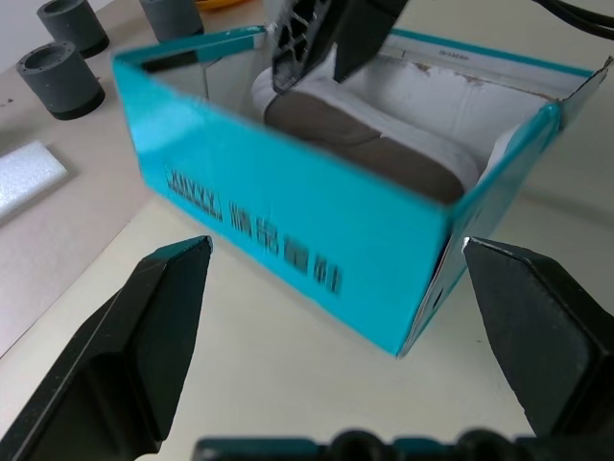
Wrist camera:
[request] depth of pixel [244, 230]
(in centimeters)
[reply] Approximately 21.5 cm.
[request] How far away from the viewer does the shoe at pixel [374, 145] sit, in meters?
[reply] Approximately 0.236 m.
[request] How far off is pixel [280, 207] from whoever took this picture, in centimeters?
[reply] Approximately 18.3 cm.
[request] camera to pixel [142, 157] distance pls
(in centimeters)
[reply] Approximately 25.8 cm.
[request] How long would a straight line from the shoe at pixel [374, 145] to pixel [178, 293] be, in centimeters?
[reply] Approximately 18.4 cm.
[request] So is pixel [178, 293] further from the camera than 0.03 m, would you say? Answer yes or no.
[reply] Yes.
